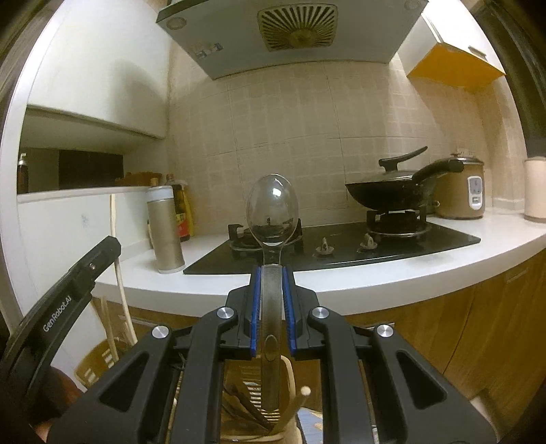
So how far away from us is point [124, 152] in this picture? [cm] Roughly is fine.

92 cm

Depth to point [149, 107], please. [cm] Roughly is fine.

75 cm

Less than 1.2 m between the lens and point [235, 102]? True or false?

true

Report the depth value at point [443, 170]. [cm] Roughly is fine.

28 cm

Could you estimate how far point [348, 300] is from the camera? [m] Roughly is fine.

0.30 m

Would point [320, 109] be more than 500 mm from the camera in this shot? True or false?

true

